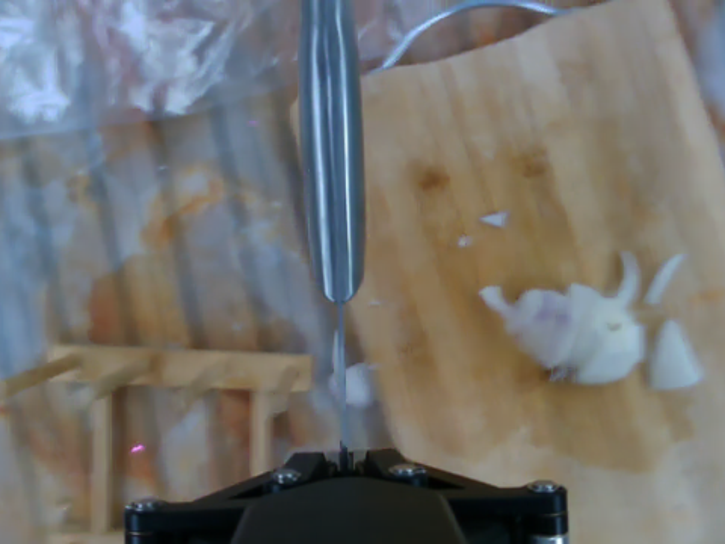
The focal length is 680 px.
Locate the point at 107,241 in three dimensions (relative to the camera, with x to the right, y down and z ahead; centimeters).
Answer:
(-15.9, -1.9, 42.5)

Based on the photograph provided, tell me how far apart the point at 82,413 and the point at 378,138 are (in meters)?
0.25

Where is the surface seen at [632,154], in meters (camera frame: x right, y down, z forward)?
(0.160, -0.069, 0.410)

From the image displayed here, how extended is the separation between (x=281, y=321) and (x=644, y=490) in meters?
0.24

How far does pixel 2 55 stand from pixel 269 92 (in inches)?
6.51

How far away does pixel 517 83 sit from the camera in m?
0.41

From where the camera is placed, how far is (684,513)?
413 mm

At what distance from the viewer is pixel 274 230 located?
42.6cm

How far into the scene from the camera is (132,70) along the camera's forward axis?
1.372ft

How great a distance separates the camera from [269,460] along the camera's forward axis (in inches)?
16.63

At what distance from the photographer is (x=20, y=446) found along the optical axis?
425mm

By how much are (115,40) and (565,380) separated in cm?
34.0

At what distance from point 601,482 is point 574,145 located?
0.663 ft

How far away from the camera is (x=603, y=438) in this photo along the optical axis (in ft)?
1.35

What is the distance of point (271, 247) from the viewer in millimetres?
426

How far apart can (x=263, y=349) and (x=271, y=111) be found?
0.15 m

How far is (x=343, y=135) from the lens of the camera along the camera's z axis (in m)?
0.16

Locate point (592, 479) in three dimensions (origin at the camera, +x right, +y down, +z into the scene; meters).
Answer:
(0.138, 0.124, 0.411)
